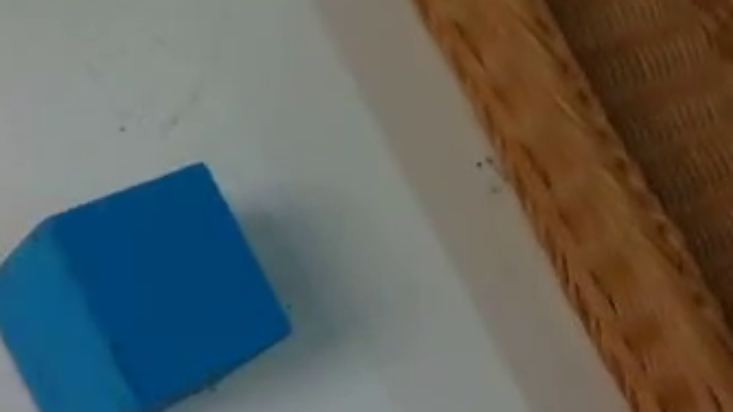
> Can you estimate how wide the blue cube at (132, 299) actually is?
(A) 6.7 centimeters (B) 11.0 centimeters
(A) 6.7 centimeters
